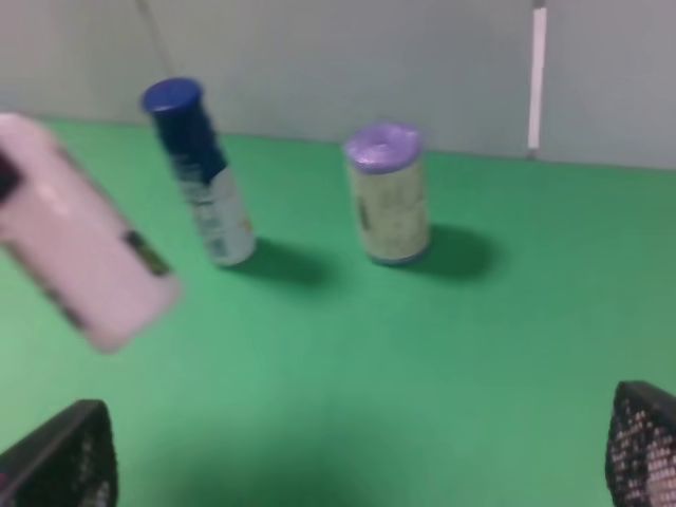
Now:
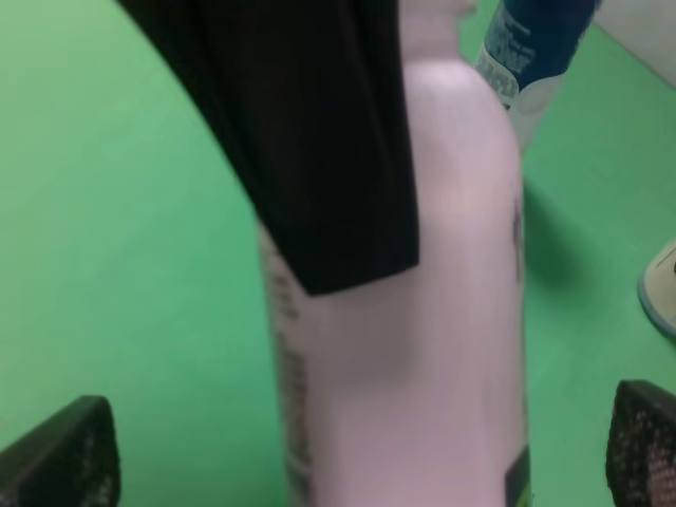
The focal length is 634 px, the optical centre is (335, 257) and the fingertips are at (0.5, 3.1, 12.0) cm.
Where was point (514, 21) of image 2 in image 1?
[175, 156]
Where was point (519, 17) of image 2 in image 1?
[175, 152]
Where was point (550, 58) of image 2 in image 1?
[210, 162]
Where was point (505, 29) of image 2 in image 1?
[176, 162]
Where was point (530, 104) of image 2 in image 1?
[224, 192]
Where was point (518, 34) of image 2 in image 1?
[182, 161]
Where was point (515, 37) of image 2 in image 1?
[183, 163]
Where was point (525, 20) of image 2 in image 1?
[180, 151]
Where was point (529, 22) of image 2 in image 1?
[183, 151]
